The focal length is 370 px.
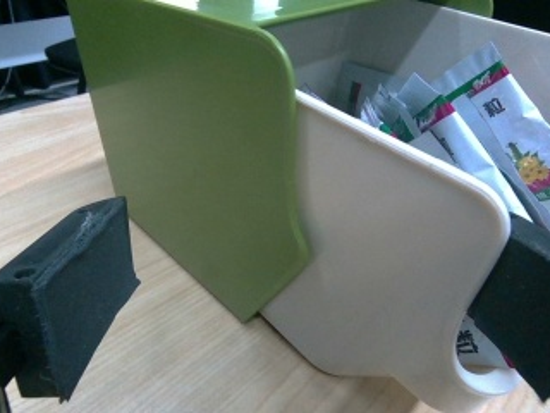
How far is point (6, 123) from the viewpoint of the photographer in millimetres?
318

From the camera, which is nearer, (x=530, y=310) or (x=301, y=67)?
(x=530, y=310)

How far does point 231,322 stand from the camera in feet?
0.576

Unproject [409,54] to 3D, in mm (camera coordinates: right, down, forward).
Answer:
(70, -80, 198)

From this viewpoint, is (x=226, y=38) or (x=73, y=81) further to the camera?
(x=73, y=81)

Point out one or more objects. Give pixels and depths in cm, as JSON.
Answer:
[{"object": "white box", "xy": [396, 258], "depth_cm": 8.9}]

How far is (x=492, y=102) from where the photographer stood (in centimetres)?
14.9

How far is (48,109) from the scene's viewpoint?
1.129 feet

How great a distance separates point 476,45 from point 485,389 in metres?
0.152

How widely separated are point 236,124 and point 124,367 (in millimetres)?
115

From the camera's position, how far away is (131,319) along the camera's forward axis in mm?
173

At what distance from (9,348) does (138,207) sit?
15.2 centimetres

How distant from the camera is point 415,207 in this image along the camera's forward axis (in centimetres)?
7.9

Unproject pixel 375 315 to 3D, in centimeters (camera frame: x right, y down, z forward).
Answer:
(2.7, 3.0, 10.3)

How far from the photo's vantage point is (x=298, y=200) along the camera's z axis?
0.116 meters

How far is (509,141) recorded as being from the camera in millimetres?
148

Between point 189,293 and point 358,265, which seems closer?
point 358,265

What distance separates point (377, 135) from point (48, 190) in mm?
243
